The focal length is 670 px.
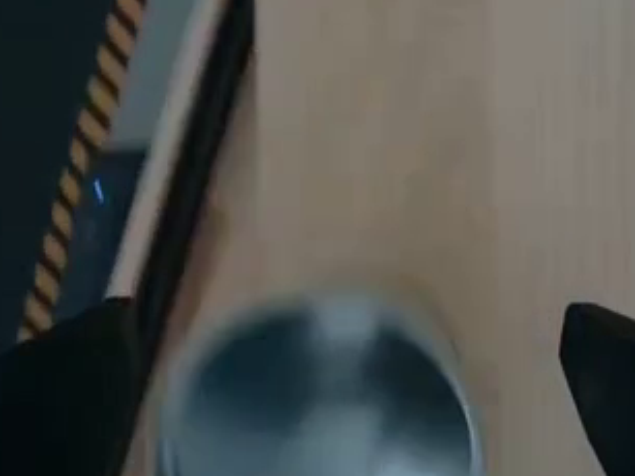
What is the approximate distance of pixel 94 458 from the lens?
90mm

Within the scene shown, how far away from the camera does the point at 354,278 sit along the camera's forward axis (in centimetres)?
22.7

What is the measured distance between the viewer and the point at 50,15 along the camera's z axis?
124.2 centimetres

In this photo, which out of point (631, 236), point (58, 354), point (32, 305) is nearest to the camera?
point (58, 354)

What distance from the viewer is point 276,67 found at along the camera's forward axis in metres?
0.231

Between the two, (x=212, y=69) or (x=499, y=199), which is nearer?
(x=499, y=199)

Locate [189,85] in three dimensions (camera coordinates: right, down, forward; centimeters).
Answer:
(-7.1, -8.4, 36.7)

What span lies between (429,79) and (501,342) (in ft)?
0.293

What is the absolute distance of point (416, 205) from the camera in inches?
8.78

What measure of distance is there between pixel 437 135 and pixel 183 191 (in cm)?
19.1

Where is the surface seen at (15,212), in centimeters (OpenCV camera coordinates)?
(-57.3, -4.9, 125.3)

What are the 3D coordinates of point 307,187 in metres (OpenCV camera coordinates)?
(-0.004, -0.017, 0.229)

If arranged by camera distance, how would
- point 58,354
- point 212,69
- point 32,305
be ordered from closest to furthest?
1. point 58,354
2. point 212,69
3. point 32,305

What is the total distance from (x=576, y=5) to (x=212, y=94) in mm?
207

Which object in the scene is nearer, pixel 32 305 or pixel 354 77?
pixel 354 77

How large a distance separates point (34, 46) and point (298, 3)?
1.182 meters

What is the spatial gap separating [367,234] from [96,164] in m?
0.612

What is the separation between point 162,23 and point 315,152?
1.110 m

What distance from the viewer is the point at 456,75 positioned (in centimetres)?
22.1

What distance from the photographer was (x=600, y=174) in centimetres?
21.3

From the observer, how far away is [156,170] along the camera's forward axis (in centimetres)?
37.9

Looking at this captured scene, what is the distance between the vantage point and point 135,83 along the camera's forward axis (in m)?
1.241

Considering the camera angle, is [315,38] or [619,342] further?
[315,38]
